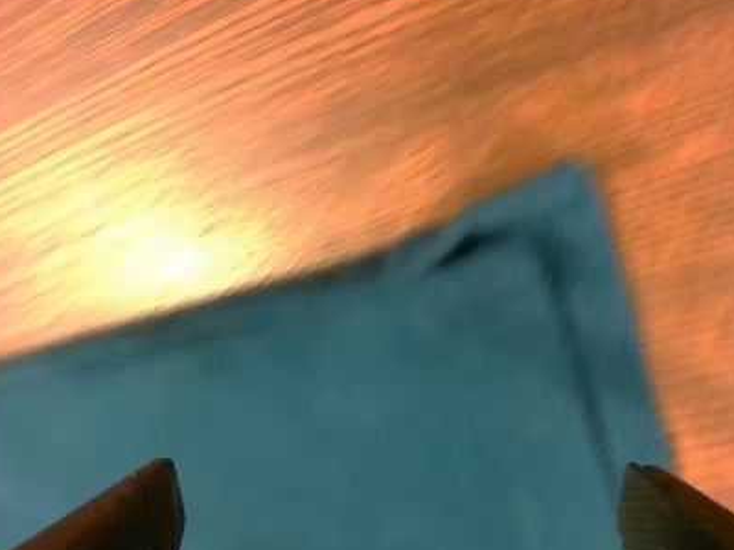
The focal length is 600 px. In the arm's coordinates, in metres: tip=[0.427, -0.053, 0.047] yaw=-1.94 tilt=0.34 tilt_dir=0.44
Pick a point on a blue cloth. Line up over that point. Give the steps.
Blue cloth: pixel (392, 405)
Spot straight below the gripper: (472, 365)
Gap right in the picture ≈ -0.021 m
Gap up in the picture ≈ -0.013 m
Picture right, in the arm's axes = (cos(yaw), sin(yaw)) = (cos(-1.94), sin(-1.94)) = (-0.361, -0.933)
Picture up, in the arm's axes = (-sin(yaw), cos(yaw)) = (0.933, -0.361)
Move = gap right · picture right + gap up · picture up = -0.021 · (-0.361, -0.933) + (-0.013) · (0.933, -0.361) = (-0.005, 0.024) m
Target = tip + move = (0.427, -0.053) + (-0.005, 0.024) = (0.422, -0.029) m
Distance to move = √((-0.005)² + 0.024²) = 0.025 m
Already lined up (within 0.02 m)? 0.025 ≥ 0.02, so no
